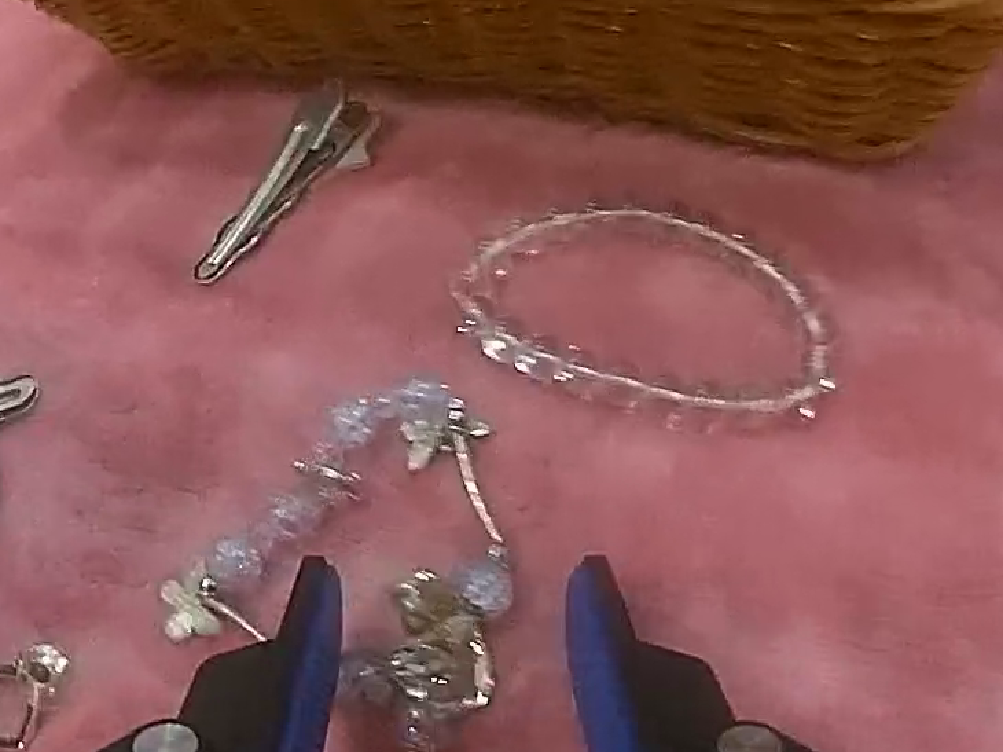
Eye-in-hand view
In this image, would the jewelry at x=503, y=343 be right or left of the wicker basket at x=709, y=26?
left

Taking the wicker basket at x=709, y=26 as the starting point, is the jewelry up or down in the frame?
down

